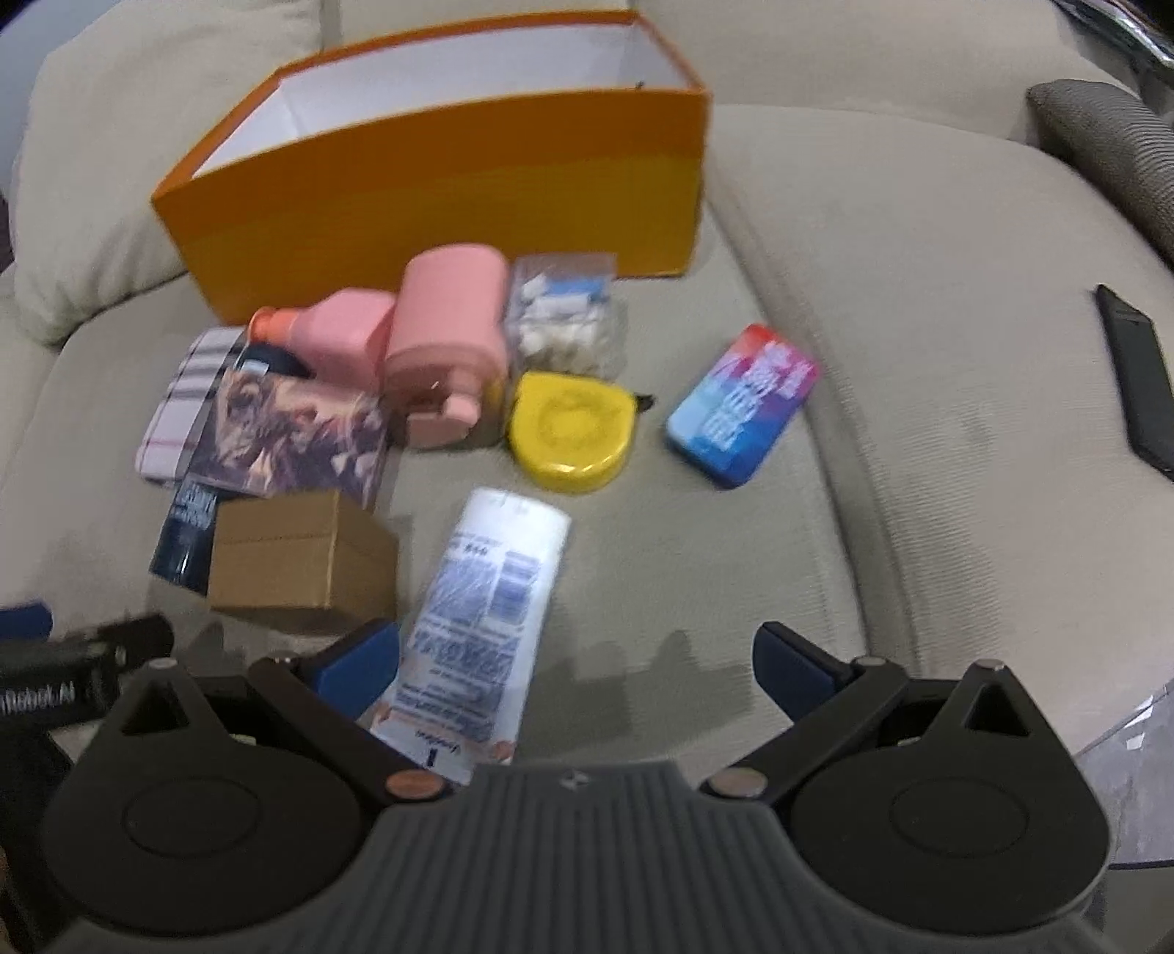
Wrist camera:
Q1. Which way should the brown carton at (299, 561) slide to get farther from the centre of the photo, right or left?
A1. Left.

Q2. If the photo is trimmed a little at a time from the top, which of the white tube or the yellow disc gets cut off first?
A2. The yellow disc.

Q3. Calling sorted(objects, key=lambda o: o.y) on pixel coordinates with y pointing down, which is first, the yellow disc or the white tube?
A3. The yellow disc.

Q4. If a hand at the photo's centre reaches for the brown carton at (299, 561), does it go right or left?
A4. Left.

